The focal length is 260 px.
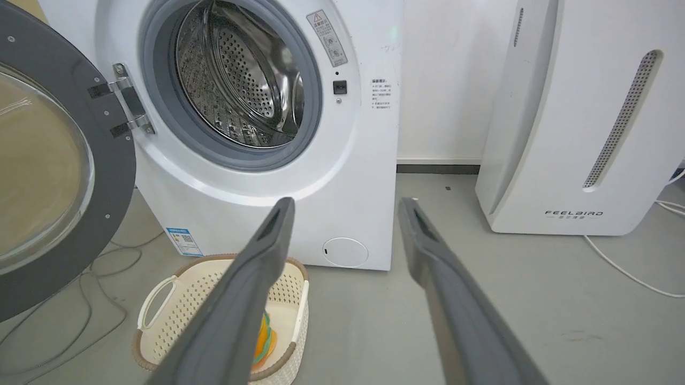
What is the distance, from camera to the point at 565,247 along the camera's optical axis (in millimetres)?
713

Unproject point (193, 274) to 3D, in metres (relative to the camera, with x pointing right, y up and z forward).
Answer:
(-0.329, -0.192, 0.585)

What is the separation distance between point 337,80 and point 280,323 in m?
0.529

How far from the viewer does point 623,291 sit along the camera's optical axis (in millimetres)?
591

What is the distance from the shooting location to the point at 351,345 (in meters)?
0.561

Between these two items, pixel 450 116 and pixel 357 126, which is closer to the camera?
pixel 357 126

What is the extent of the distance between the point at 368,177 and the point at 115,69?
0.519 metres

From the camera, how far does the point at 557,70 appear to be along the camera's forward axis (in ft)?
1.587

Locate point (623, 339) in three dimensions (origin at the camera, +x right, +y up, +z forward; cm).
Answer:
(59.2, -31.5, 50.9)

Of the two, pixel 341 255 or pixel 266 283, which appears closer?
pixel 266 283

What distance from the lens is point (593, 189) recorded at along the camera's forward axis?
62.0 centimetres

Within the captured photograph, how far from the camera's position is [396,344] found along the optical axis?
55.6cm

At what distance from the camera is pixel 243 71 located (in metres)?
0.798

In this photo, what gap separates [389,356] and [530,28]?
743mm

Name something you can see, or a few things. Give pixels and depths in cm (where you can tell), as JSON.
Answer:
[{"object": "white FEELBIRD appliance", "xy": [567, 133], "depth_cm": 54.8}, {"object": "white cable", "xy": [624, 271]}, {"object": "white wall", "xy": [444, 81], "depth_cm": 86.7}, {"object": "grey floor", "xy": [370, 321], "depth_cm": 60.1}]

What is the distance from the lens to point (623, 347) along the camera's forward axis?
19.57 inches

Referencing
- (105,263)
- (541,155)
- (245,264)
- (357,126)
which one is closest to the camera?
(245,264)

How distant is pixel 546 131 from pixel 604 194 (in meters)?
0.257
